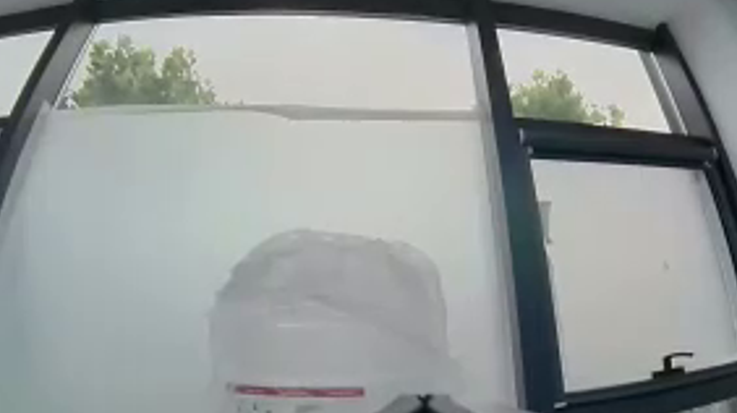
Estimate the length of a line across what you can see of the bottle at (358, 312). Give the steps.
Physical size ≈ 25.1 cm
Opposite edges: (211, 339), (442, 298)
Apparent size = √((442 - 211)² + (339 - 298)²) = 235 px
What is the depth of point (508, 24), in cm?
146.7
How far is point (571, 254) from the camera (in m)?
1.08
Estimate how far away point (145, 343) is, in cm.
86.5
